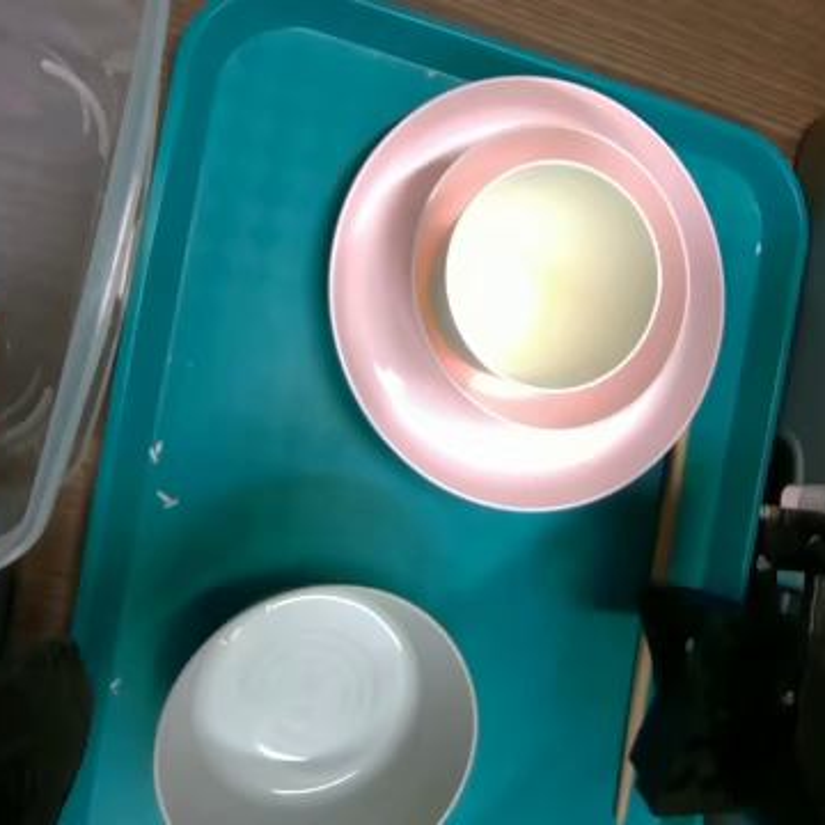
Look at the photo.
* **the small pink bowl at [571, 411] left-right relation to gripper:** Right
* **gripper advance needed to reach the small pink bowl:** 200 mm
* **the tray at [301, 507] sideways distance from gripper:** Left by 63 mm
